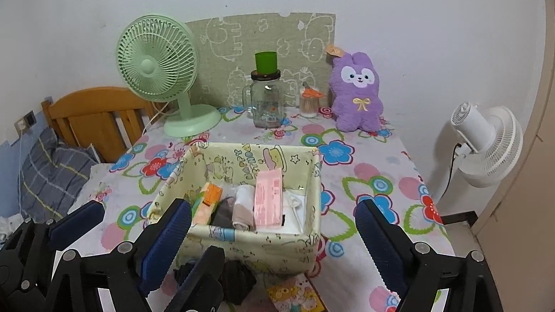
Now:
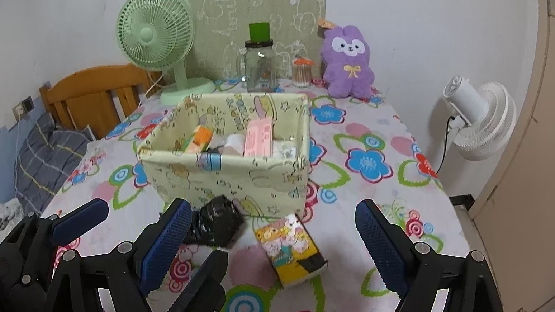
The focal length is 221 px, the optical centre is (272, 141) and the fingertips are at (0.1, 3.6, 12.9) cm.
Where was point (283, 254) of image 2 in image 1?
out of view
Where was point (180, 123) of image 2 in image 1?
[187, 175]
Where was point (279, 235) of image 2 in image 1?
[289, 295]
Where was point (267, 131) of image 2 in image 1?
[277, 186]
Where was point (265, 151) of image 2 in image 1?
[275, 208]
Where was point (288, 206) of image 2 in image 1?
[298, 267]
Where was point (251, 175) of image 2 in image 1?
[264, 247]
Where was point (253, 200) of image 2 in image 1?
[265, 263]
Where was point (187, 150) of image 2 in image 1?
[198, 213]
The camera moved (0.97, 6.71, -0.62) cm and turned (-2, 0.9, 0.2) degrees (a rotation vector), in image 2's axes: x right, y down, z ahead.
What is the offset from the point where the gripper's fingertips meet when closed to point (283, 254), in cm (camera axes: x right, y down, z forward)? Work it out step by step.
Match in image 1: out of view, so can't triangulate
Estimated depth ≈ 19.8 cm
Right of the camera ≈ 1.0 cm
Down from the camera ≈ 11.2 cm
From the fingertips = (right, down, depth) − fingertips = (1.0, 11.2, 19.8) − (0.1, 3.6, 12.9) = (0.9, 7.6, 6.9) cm
Between the fingers? no
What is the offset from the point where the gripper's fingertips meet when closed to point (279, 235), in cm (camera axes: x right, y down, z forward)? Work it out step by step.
Match in image 1: (289, 295)
Lens distortion: too large to triangulate
Estimated depth ≈ 21.8 cm
Right of the camera ≈ 0.7 cm
Down from the camera ≈ 9.9 cm
From the fingertips = (right, down, depth) − fingertips = (0.7, 9.9, 21.8) − (0.1, 3.6, 12.9) = (0.6, 6.3, 8.9) cm
Between the fingers? no
